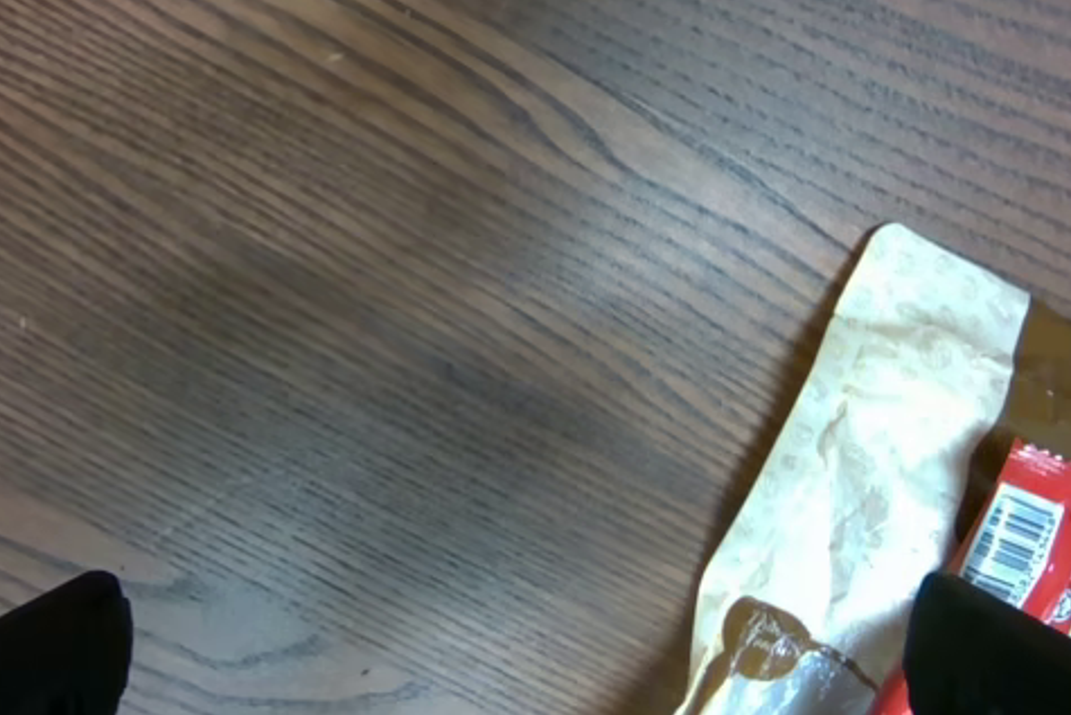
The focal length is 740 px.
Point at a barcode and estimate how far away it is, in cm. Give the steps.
Pixel: (1008, 553)
Opposite edges: (979, 529), (1047, 560)
Size in the image = sqrt((1047 - 979)^2 + (560 - 529)^2) = 75 px
True size: about 1.6 cm
Distance = focal length * true size / size in the image = 740 * 1.6 / 75 = 15.8 cm
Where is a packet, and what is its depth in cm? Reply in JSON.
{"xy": [952, 373], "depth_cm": 18.6}
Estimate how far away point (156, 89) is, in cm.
17.3
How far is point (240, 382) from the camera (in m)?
0.188
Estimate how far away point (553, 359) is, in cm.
18.8
